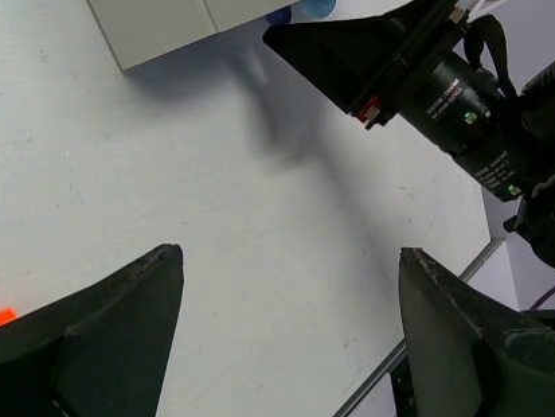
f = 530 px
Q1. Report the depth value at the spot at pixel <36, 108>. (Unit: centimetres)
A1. 27.1

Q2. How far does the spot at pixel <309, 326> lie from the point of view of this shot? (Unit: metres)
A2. 0.422

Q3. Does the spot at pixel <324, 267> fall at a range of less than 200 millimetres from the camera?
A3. No

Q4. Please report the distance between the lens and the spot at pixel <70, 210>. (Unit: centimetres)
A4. 28.1

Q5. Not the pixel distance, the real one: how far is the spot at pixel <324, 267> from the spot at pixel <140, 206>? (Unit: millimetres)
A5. 184

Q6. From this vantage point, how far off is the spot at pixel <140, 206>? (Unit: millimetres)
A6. 313

